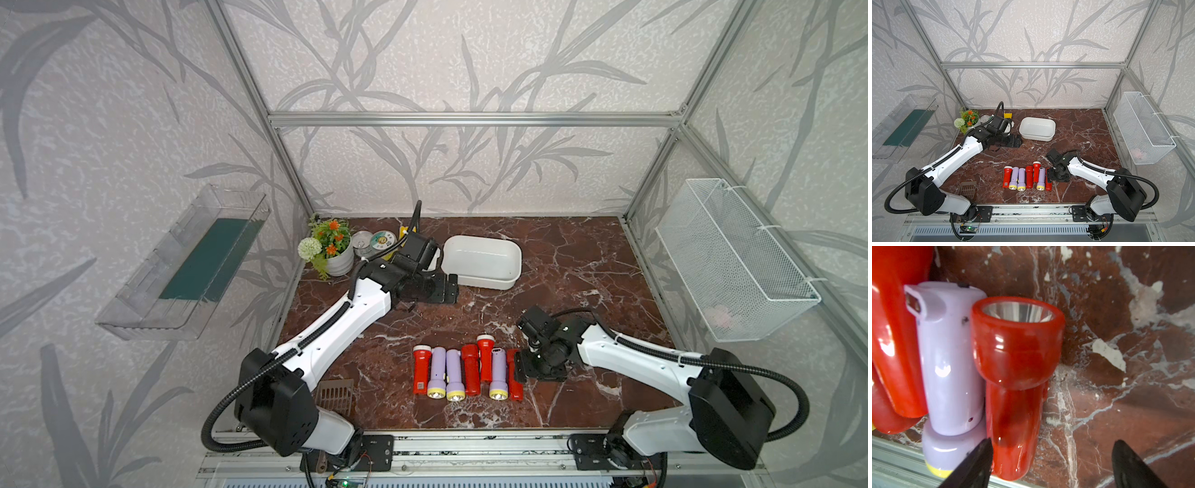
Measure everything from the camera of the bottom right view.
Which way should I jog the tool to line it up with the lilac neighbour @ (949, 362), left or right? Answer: I'm going with left.
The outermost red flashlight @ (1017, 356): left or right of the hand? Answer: I'm going with left.
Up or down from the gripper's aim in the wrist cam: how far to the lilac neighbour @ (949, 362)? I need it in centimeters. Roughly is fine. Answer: Shift 4cm up to line up.
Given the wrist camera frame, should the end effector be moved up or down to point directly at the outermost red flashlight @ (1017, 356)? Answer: In the picture, up.
